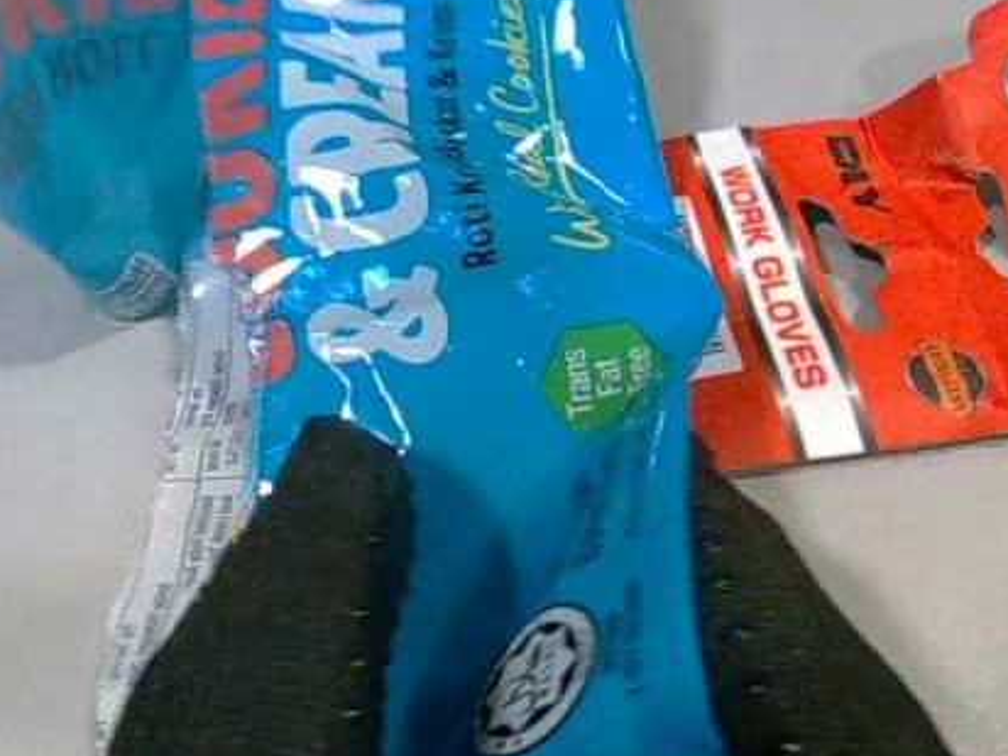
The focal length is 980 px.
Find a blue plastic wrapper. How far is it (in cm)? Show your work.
Location: (441, 209)
Edge pixels: (259, 417), (714, 300)
Size in pixels = sqrt((714 - 259)^2 + (417 - 300)^2) = 470 px
Actual size: about 5.6 cm
Depth = focal length * actual size / size in pixels = 980 * 5.6 / 470 = 11.7 cm
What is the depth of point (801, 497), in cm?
10.0
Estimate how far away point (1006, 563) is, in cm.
9.5
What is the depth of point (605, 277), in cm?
11.8
